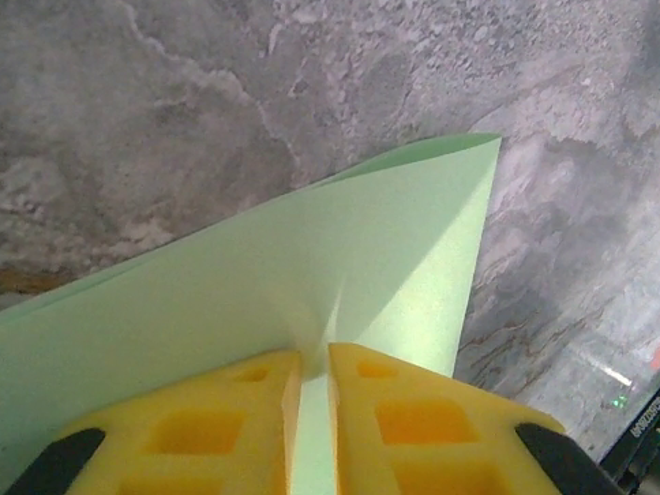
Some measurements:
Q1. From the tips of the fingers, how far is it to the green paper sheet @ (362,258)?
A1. ~23 millimeters

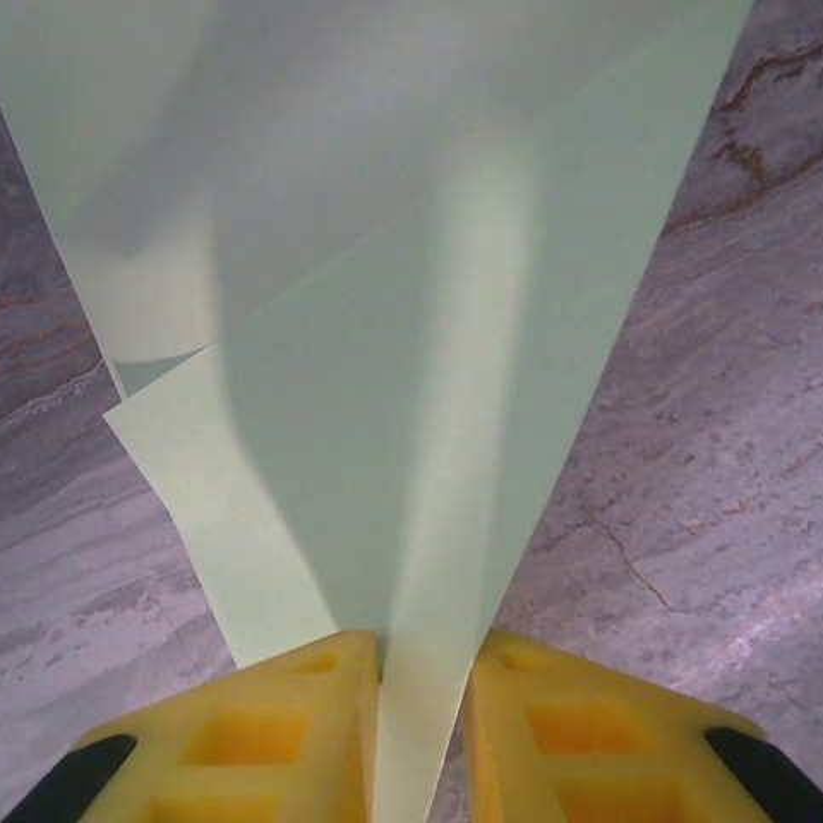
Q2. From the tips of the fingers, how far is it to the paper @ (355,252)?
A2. ~65 millimeters

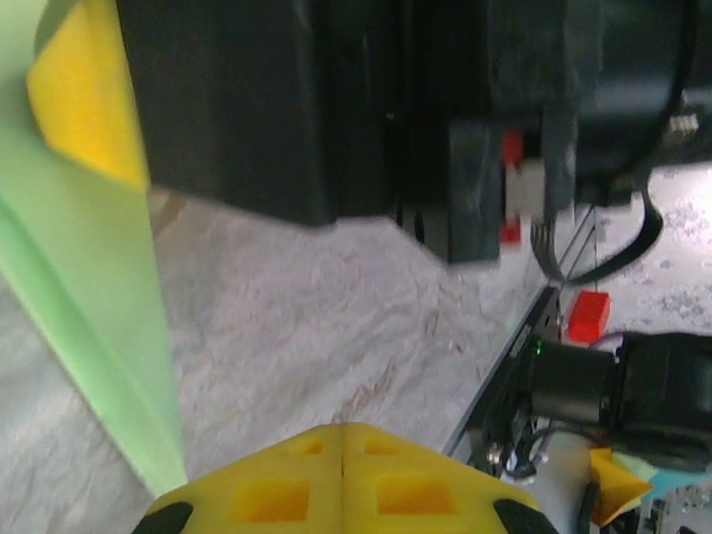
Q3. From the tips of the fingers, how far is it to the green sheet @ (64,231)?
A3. ~82 millimeters

